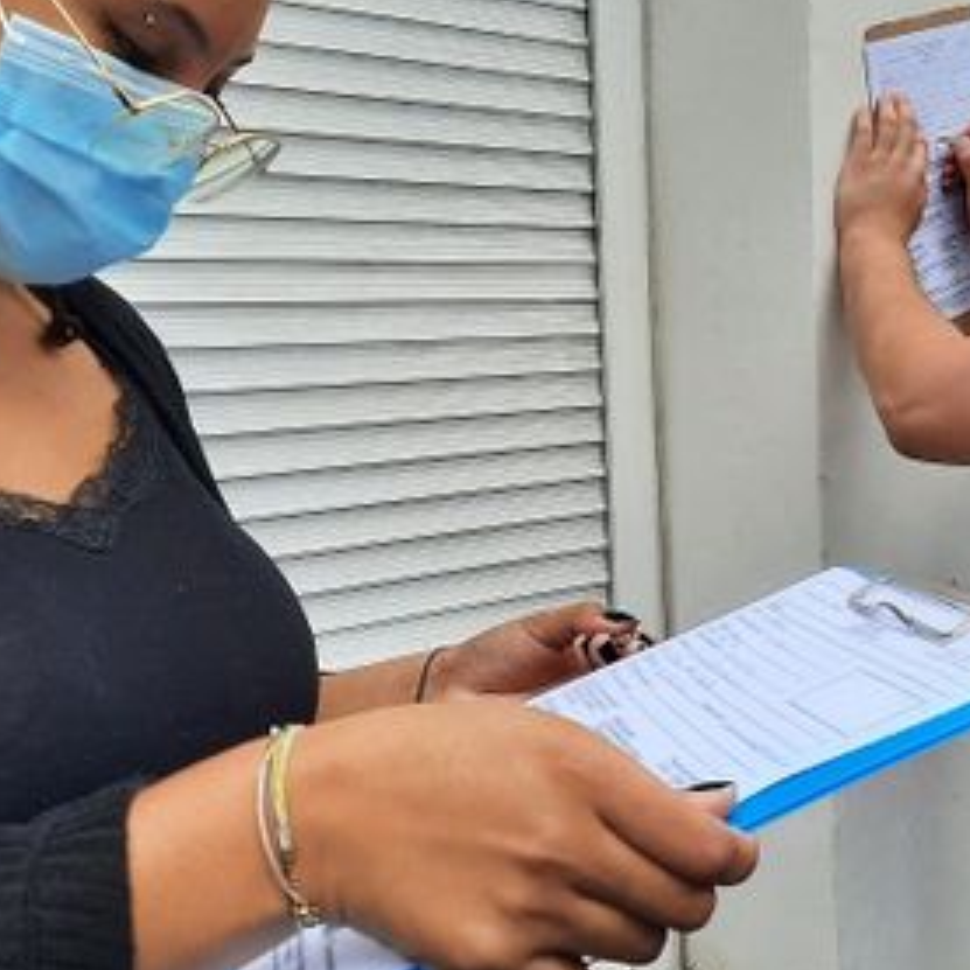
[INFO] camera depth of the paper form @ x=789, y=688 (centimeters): 69.1
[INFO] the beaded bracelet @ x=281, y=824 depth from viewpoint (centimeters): 51.1
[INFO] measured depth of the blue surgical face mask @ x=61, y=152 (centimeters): 66.9
